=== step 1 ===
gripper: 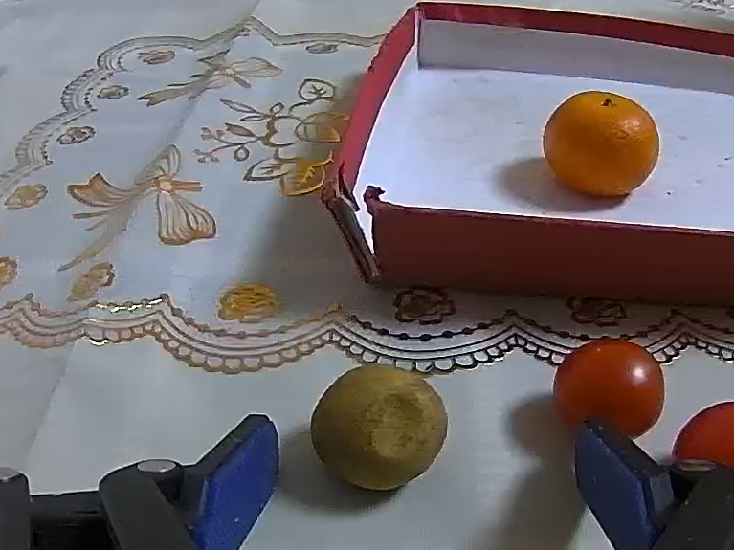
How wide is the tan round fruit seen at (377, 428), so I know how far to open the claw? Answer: 2.9 centimeters
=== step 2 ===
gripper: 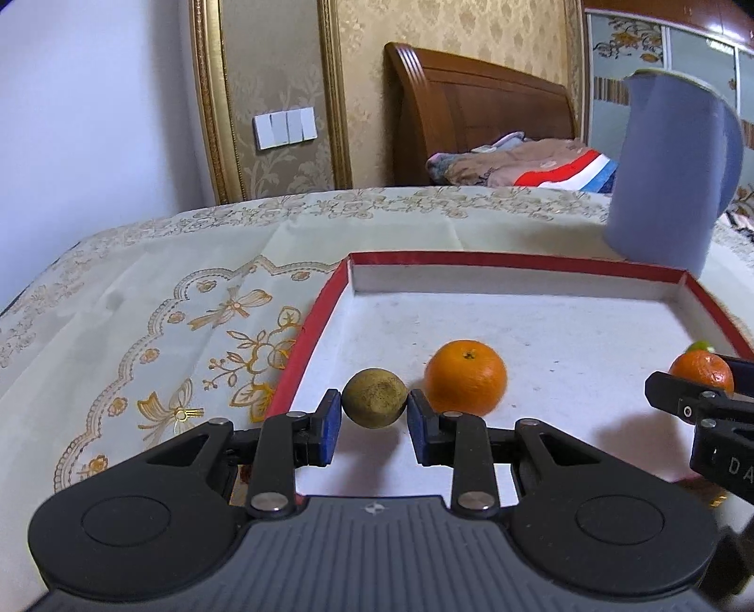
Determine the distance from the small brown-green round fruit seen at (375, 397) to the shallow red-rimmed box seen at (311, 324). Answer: 7.9 centimeters
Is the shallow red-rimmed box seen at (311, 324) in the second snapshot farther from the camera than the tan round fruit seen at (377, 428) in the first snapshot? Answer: Yes
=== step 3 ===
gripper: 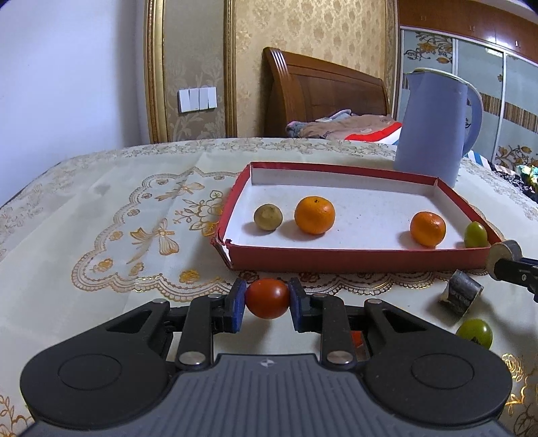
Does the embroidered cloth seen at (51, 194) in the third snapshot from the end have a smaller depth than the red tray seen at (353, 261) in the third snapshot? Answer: No
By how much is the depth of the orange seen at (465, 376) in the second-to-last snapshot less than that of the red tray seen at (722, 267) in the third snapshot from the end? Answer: 3.8 centimeters
